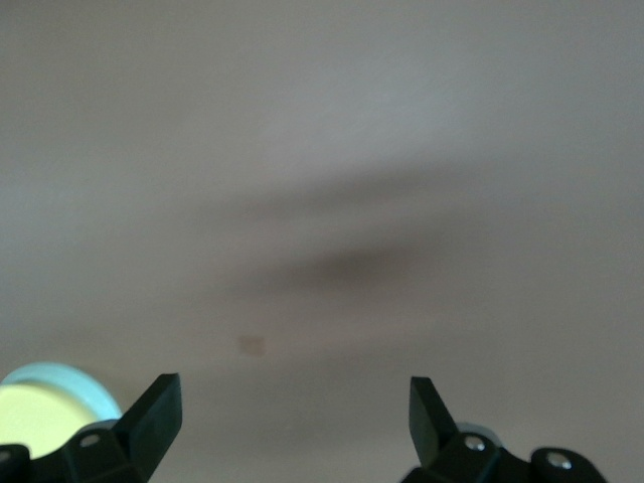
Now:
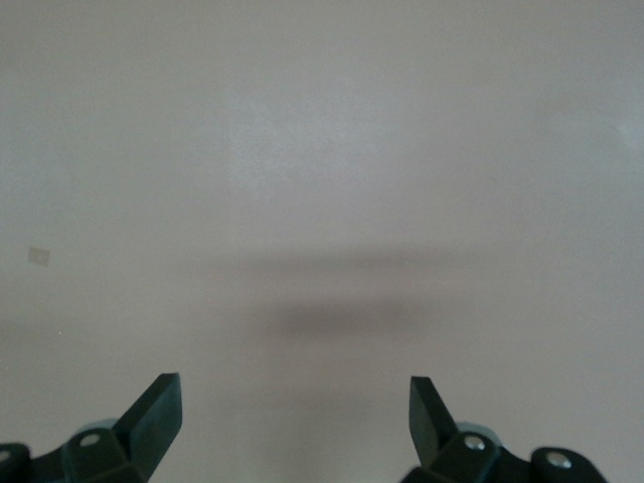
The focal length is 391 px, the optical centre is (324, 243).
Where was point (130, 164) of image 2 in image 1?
[356, 211]
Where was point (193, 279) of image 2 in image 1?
[457, 343]
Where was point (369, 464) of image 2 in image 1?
out of view
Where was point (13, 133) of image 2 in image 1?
[204, 199]
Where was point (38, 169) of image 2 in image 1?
[241, 238]
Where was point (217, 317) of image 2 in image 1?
[493, 385]
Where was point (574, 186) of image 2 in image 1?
out of view
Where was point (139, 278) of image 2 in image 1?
[385, 351]
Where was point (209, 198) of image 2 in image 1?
[469, 237]
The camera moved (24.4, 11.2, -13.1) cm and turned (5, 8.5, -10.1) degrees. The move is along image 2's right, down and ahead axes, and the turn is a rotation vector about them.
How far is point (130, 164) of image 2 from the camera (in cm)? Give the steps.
Same point in image 1: (356, 211)
Lens distortion: small
With the camera's turn undone = (356, 211) rotated by (-5, -8.5, 10.1) degrees = (300, 246)
Shift in x = 300 - 130 = 170 px
Pixels from centre = 300 - 324 = -24 px
Depth = (focal length × move right - pixels from centre × move ahead) / shift = (391 × 24.4 - (-24) × (-13.1)) / 170 = (9540.4 - 314.4) / 170 = 9226 / 170 = 54.3 cm
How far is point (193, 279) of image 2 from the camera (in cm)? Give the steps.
Same point in image 1: (457, 343)
Lens distortion: small
With the camera's turn undone = (457, 343) rotated by (-5, -8.5, 10.1) degrees = (376, 393)
Shift in x = 376 - 193 = 183 px
Pixels from centre = 376 - 324 = 52 px
Depth = (focal length × move right - pixels from centre × move ahead) / shift = (391 × 24.4 - 52 × (-13.1)) / 183 = (9540.4 - (-681.2)) / 183 = 10221.6 / 183 = 55.9 cm
